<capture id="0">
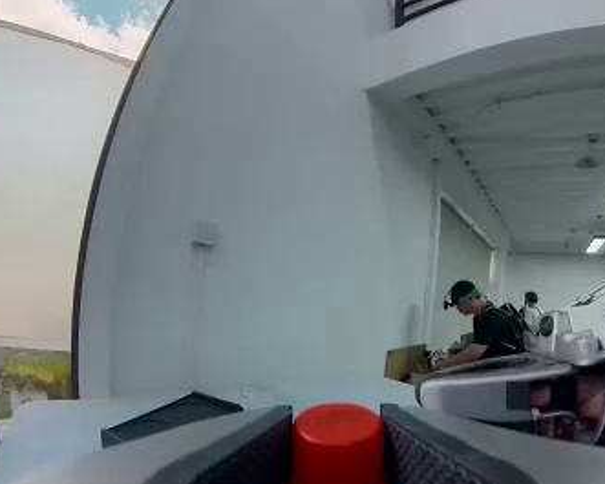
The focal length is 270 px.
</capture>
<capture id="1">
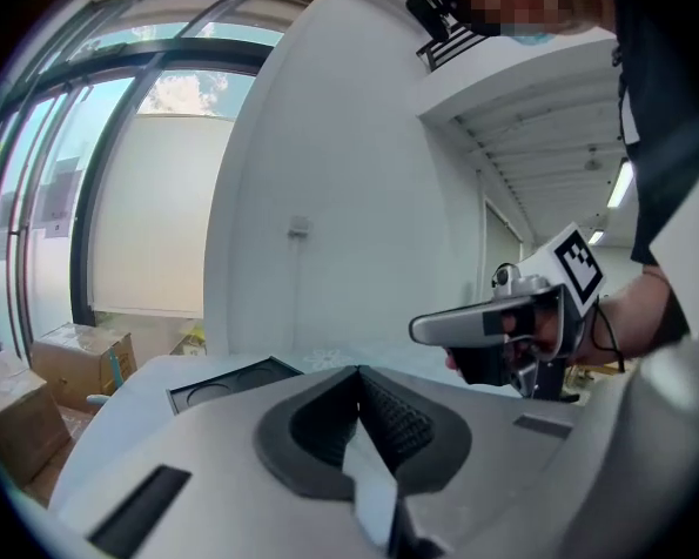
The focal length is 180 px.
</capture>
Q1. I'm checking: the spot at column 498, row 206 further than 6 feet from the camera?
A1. yes

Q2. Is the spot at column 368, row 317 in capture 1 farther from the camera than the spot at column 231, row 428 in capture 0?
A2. yes

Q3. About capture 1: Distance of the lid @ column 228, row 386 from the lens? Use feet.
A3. ~0.9 feet

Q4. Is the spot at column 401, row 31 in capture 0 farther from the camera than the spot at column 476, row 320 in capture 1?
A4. yes

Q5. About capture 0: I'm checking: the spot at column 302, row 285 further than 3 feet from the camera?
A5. yes

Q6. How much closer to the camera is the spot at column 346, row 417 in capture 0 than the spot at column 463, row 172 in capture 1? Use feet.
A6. 4.6 feet

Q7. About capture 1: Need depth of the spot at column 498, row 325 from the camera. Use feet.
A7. ~0.4 feet

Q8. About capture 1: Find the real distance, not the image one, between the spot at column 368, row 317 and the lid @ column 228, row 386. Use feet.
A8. ~2.6 feet

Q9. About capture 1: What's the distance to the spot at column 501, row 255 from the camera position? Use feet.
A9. ~8.3 feet

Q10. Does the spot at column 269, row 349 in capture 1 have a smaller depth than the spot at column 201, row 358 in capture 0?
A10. yes

